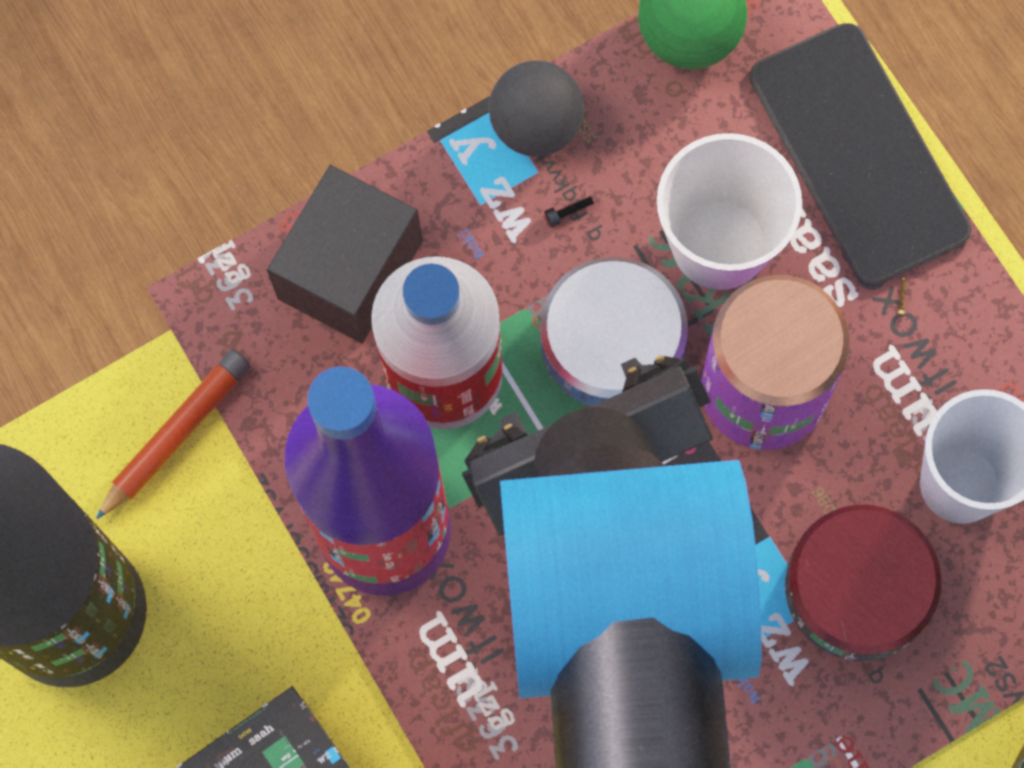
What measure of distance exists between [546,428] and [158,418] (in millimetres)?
310

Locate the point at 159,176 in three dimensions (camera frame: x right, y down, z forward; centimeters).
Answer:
(-35.1, -20.7, 234.9)

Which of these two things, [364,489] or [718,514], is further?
[364,489]

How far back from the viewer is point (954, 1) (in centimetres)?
238.5

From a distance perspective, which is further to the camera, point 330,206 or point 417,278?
point 330,206

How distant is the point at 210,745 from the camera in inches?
49.69

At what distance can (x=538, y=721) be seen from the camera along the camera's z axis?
4.369 feet

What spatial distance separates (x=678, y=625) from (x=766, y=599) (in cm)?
39.3

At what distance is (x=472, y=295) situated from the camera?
126.0cm

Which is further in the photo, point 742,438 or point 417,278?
point 742,438

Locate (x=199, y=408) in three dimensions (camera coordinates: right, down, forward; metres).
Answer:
(-0.181, 0.014, 1.367)

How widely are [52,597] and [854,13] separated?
1.444 meters

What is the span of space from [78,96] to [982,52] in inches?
35.85

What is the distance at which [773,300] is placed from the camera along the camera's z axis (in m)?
1.279

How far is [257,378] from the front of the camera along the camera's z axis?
1.387 meters

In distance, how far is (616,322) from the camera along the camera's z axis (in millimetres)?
1356

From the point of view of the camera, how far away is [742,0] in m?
1.392
